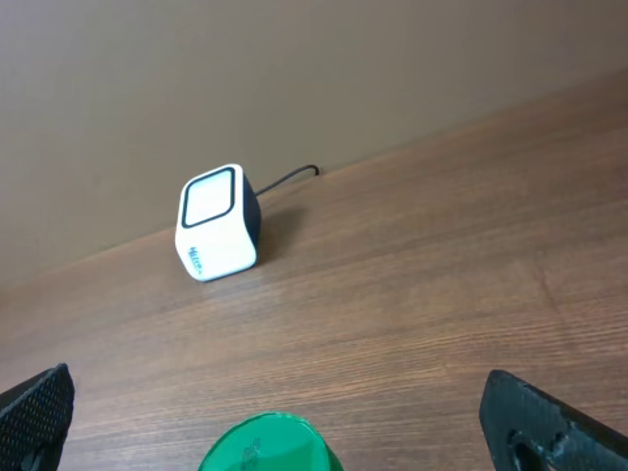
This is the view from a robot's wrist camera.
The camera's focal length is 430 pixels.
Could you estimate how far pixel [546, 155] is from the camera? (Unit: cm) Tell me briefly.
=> Estimated at 44.3 cm.
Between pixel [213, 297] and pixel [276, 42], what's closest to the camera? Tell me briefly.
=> Pixel [213, 297], it seems.
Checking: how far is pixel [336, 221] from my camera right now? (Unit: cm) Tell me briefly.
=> About 49.5 cm from the camera.
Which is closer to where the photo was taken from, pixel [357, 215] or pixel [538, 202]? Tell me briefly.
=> Should be pixel [538, 202].
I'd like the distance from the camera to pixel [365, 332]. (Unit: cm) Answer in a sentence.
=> The depth is 33.5 cm.
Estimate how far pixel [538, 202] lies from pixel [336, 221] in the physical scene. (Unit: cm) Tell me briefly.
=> ~20.1 cm
